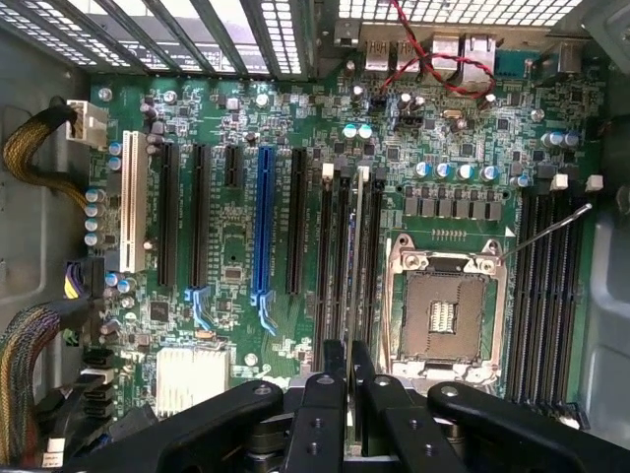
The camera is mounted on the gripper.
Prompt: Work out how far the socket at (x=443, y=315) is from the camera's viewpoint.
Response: 0.246 metres

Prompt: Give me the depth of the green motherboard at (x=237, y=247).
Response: 0.249 metres

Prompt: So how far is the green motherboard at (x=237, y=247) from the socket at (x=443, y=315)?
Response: 0.138 metres

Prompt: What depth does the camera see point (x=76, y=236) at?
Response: 0.244 metres

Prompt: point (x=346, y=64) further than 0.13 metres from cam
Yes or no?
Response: yes

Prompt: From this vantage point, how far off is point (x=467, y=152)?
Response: 0.240 metres

